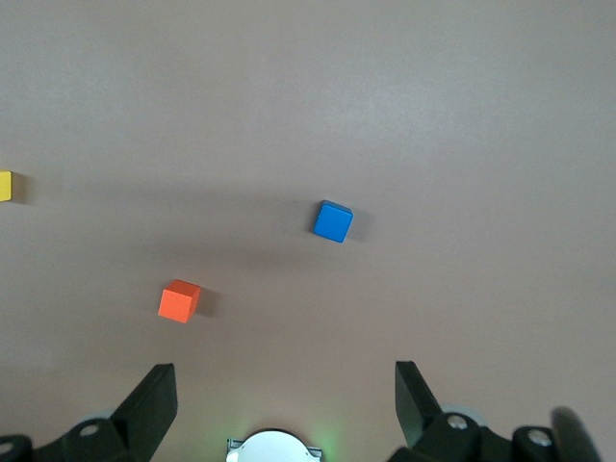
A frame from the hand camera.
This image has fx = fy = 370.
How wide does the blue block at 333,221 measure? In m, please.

0.053

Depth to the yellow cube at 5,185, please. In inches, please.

24.3

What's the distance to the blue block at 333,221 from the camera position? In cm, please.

57.7

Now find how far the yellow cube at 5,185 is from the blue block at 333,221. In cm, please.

55.0

